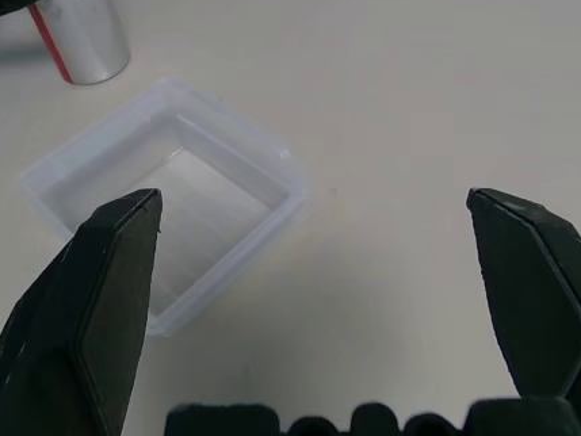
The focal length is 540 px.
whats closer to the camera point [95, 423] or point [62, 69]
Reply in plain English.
Point [95, 423], I think.
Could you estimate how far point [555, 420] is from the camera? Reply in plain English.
Maybe 6.4cm.
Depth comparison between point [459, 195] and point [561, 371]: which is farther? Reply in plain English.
Point [459, 195] is deeper.
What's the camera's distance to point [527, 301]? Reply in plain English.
That's 9.8cm.
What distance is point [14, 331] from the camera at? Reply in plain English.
Maybe 7.7cm.
